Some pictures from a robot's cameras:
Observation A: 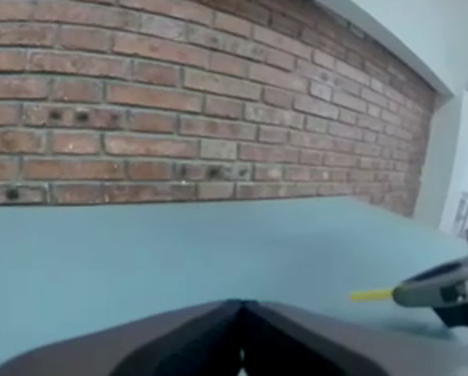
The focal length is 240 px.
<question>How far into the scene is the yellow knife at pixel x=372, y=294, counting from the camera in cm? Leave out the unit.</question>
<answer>27.1</answer>
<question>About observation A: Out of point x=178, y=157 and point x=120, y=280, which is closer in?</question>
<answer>point x=120, y=280</answer>
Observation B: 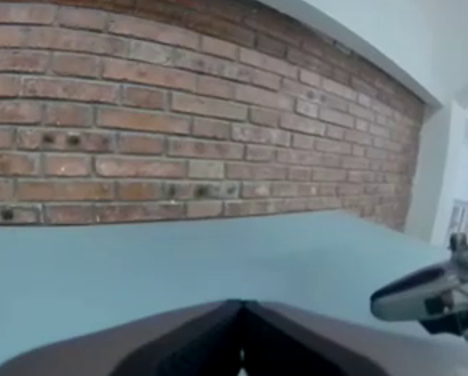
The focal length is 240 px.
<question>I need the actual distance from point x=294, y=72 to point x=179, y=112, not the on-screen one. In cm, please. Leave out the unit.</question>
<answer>41.3</answer>
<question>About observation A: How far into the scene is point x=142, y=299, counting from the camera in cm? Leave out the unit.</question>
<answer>28.9</answer>
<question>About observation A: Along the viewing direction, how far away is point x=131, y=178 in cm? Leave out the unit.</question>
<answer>55.7</answer>
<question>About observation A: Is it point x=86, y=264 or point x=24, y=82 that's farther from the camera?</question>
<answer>point x=24, y=82</answer>
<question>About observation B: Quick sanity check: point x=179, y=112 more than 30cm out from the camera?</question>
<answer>Yes.</answer>
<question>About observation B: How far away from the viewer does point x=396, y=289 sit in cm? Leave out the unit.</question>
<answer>24.9</answer>
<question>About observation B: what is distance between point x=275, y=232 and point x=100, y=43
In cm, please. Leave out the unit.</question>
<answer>64.6</answer>
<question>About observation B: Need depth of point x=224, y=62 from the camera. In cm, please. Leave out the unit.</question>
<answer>62.3</answer>
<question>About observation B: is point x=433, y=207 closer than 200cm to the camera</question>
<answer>Yes.</answer>
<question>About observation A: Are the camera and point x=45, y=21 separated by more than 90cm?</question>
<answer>No.</answer>
